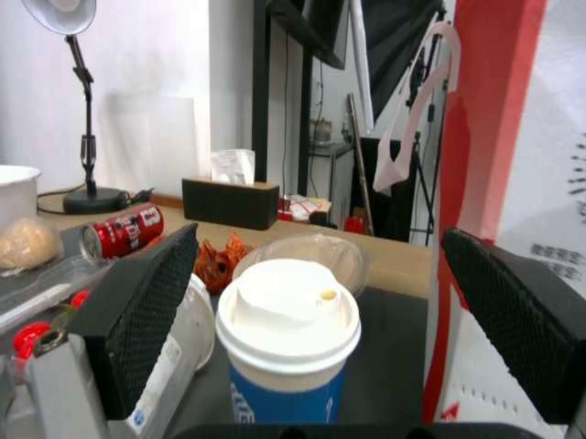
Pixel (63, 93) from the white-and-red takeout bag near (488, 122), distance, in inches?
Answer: Approximately 47.5 inches.
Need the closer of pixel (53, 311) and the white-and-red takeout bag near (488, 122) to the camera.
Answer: The white-and-red takeout bag near (488, 122).
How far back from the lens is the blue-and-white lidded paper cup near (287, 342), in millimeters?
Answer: Approximately 154 millimeters.
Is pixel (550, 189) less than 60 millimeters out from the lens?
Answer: No.
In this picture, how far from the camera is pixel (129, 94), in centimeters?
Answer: Approximately 89.0 centimeters.
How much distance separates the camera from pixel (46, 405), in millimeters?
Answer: Approximately 57 millimeters.
